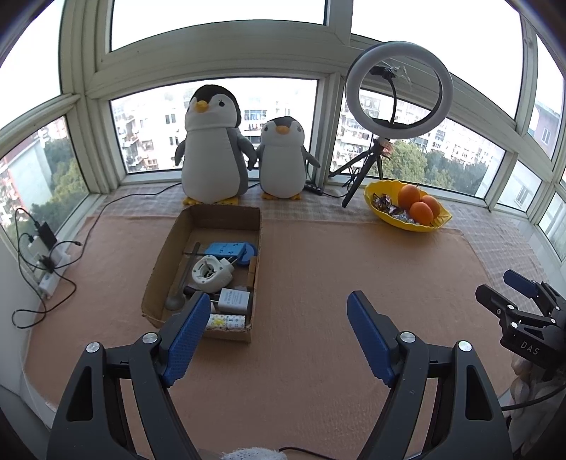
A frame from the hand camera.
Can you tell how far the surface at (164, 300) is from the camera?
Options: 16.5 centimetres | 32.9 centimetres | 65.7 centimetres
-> 32.9 centimetres
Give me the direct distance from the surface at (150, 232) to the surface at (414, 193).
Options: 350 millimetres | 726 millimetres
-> 726 millimetres
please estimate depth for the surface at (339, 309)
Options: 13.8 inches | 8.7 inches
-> 13.8 inches
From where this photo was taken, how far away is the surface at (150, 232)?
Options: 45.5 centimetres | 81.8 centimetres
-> 45.5 centimetres
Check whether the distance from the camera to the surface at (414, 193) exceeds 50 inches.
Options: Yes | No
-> No
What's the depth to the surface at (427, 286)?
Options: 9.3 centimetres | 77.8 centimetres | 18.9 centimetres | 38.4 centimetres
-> 38.4 centimetres
